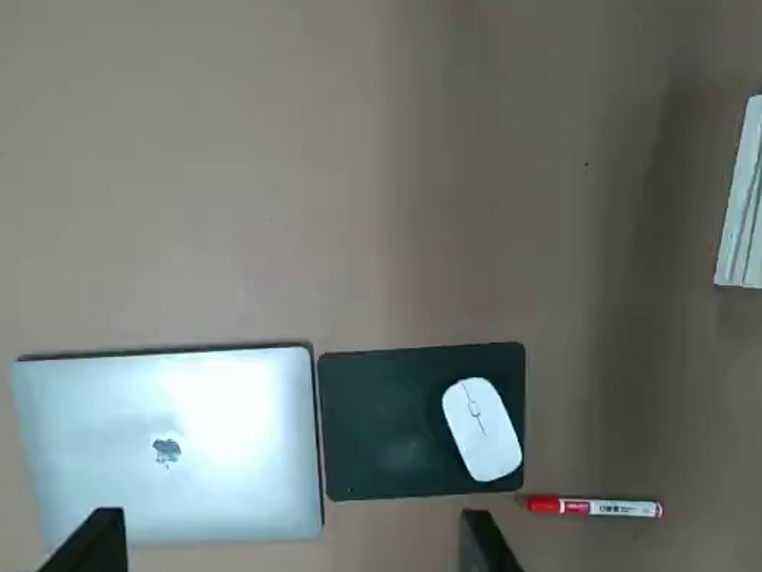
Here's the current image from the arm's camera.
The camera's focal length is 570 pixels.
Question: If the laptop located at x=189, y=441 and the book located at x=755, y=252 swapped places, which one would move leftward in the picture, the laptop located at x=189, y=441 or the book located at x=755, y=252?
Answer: the book

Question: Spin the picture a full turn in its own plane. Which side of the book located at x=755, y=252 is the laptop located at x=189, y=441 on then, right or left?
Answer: left

